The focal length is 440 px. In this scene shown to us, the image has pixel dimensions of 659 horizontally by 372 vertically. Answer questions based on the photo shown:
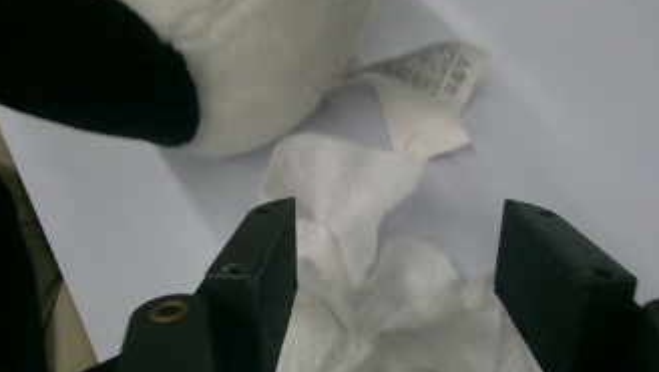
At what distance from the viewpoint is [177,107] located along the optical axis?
164 mm

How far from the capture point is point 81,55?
0.133 meters

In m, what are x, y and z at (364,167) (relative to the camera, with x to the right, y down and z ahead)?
(0.015, -0.007, 0.183)

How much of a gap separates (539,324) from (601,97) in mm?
163

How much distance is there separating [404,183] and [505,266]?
3.43 inches

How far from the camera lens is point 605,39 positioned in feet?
0.691

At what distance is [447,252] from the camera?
18.3 centimetres

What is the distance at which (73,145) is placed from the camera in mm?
237

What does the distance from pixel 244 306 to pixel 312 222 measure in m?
0.112

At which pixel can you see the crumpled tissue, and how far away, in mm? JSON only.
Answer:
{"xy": [402, 350], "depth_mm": 161}

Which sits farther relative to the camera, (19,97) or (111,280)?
(111,280)

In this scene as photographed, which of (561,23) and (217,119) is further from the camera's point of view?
(561,23)

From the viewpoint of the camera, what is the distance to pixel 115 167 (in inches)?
8.92

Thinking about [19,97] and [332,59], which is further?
[332,59]

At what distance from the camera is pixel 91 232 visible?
21.5 cm

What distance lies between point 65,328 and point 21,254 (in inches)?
2.69

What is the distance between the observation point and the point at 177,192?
0.706ft

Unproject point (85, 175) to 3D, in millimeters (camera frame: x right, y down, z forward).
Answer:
(-123, -5, 228)
